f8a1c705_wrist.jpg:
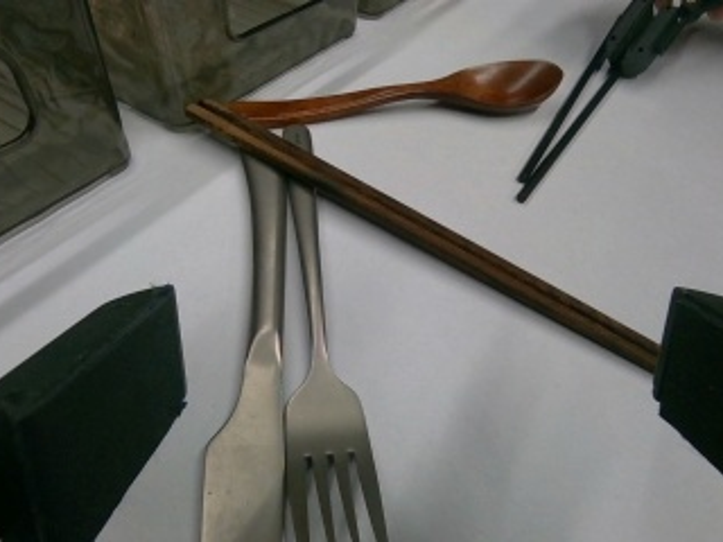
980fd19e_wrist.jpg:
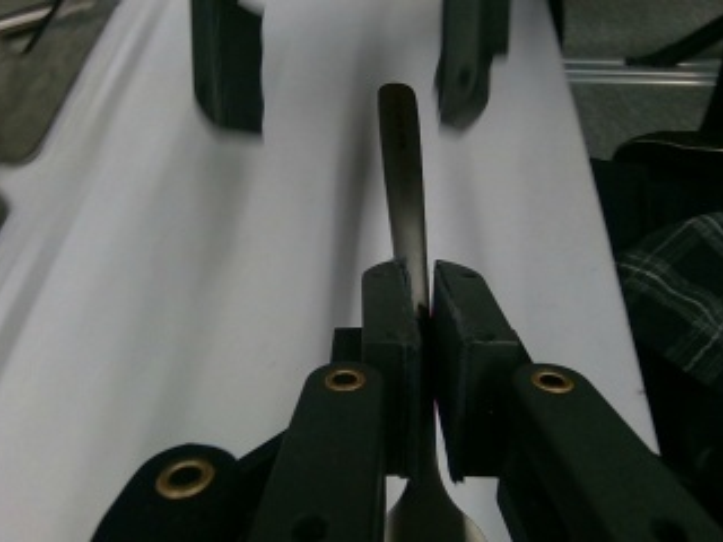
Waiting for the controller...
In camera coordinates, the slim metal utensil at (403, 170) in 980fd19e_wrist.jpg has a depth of 11.3 centimeters.
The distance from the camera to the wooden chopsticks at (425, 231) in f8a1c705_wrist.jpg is 18.9 centimeters.
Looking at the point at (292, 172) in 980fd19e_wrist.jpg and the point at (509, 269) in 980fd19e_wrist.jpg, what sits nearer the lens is the point at (509, 269) in 980fd19e_wrist.jpg.
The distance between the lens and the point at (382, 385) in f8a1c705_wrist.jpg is 15.5 centimeters.
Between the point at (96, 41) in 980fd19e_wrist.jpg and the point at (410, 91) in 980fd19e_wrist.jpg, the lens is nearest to the point at (410, 91) in 980fd19e_wrist.jpg.
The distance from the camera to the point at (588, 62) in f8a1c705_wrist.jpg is 32.1 centimeters.
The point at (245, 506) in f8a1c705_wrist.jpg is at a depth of 12.5 centimeters.
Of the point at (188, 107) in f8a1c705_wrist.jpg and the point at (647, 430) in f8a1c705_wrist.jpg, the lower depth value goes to the point at (647, 430) in f8a1c705_wrist.jpg.
